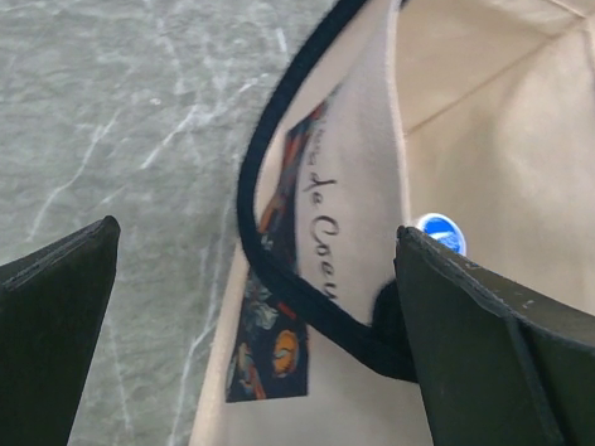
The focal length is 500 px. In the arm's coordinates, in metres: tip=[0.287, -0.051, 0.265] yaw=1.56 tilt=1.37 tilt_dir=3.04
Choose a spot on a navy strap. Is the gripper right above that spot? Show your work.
Navy strap: pixel (375, 349)
Where the gripper would land: (127, 342)
Offset right in the image: about 0.050 m
Offset up in the image: about -0.028 m
Image right, in the arm's axes = (cos(yaw), sin(yaw)) = (cos(1.56), sin(1.56)) = (0.011, 1.000)
Image up, in the arm's axes = (-sin(yaw), cos(yaw)) = (-1.000, 0.011)
Move = offset right * image right + offset up * image up = 0.050 * (0.011, 1.000) + (-0.028) * (-1.000, 0.011) = (0.029, 0.050) m
Target = tip + move = (0.287, -0.051) + (0.029, 0.050) = (0.316, -0.001) m
Length of the move = sqrt(0.029^2 + 0.050^2) = 0.058 m
Lined up (within 0.02 m)? 0.058 >= 0.02, so no
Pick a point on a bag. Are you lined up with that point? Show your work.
Bag: pixel (473, 85)
Where the gripper would land: (127, 342)
Offset right in the image: about 0.231 m
Offset up in the image: about 0.205 m
Image right, in the arm's axes = (cos(yaw), sin(yaw)) = (cos(1.56), sin(1.56)) = (0.011, 1.000)
Image up, in the arm's axes = (-sin(yaw), cos(yaw)) = (-1.000, 0.011)
Move = offset right * image right + offset up * image up = 0.231 * (0.011, 1.000) + 0.205 * (-1.000, 0.011) = (-0.202, 0.233) m
Target = tip + move = (0.287, -0.051) + (-0.202, 0.233) = (0.085, 0.182) m
Length of the move = sqrt((-0.202)^2 + 0.233^2) = 0.308 m
Lined up (within 0.02 m)? 0.308 >= 0.02, so no
